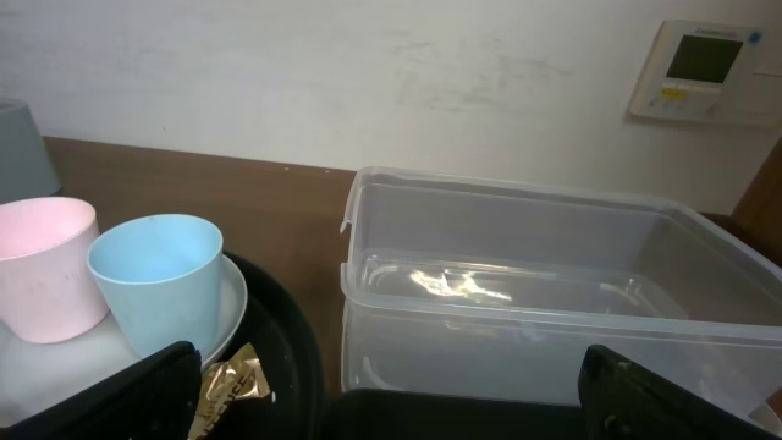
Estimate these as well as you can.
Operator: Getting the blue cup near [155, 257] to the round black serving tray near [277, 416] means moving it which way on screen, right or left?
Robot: Right
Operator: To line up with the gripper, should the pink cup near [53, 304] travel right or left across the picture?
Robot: Right
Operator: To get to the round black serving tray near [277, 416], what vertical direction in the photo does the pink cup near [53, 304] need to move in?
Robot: Down
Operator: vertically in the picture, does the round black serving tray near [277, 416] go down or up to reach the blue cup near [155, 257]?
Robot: Up
